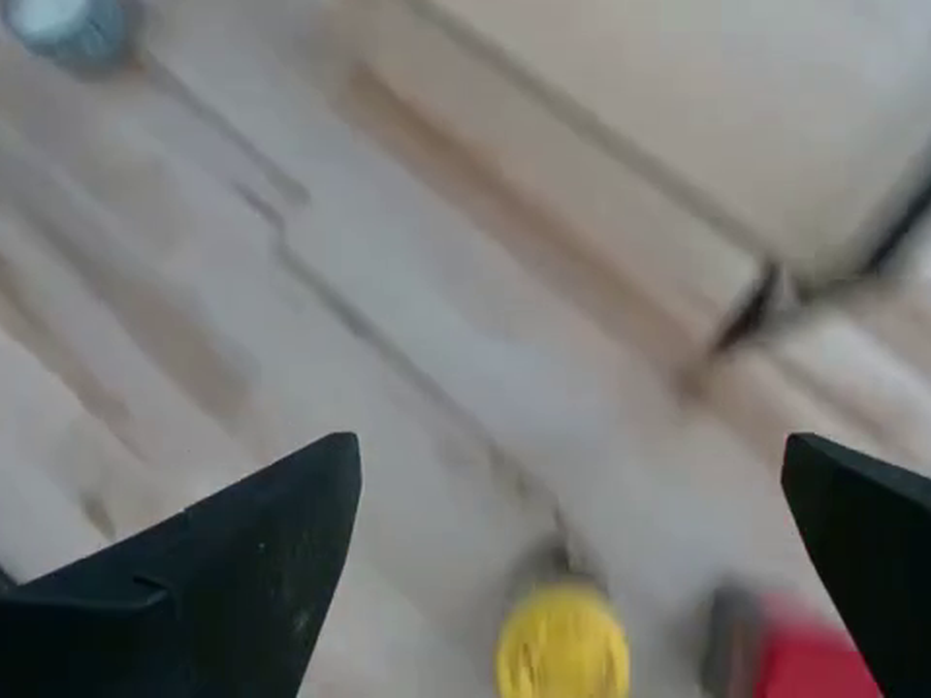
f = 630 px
Given the gripper's current pointing direction, how far ahead of the fingertips is the yellow-lidded jar @ <563, 646>, in centimetres? Format: JSON Answer: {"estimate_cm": 7.6}
How far up or down in the gripper frame must the TCP shift to be aligned with the yellow-lidded jar @ <563, 646>, in centimetres? Format: JSON Positive means up. Answer: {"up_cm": -12.1}
